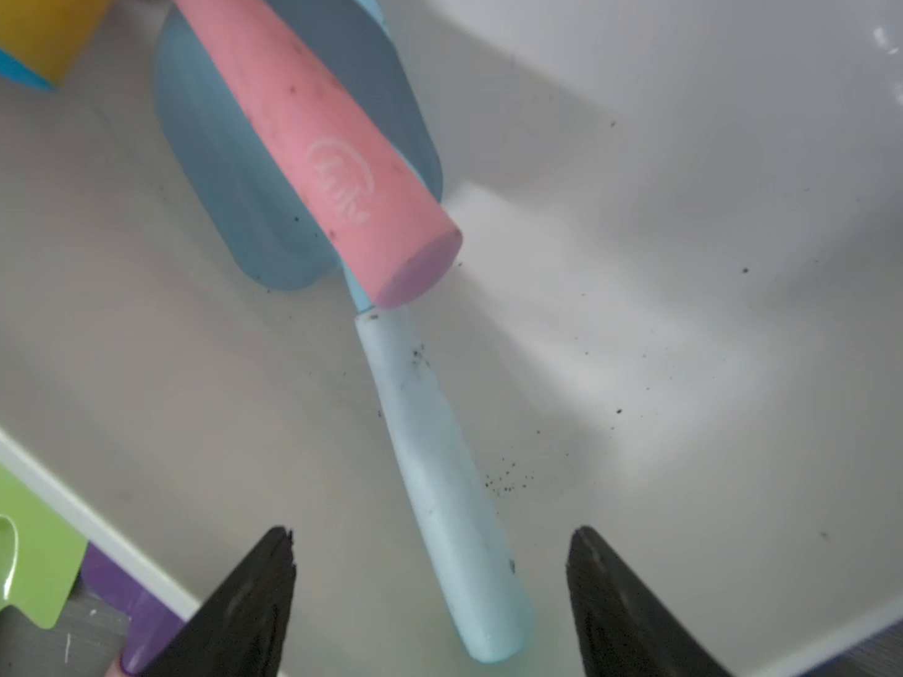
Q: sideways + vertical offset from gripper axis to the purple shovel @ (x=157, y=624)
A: 11.7 centimetres left, then 9.7 centimetres down.
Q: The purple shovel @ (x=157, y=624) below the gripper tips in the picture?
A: Yes.
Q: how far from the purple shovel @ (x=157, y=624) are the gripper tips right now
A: 15.6 centimetres.
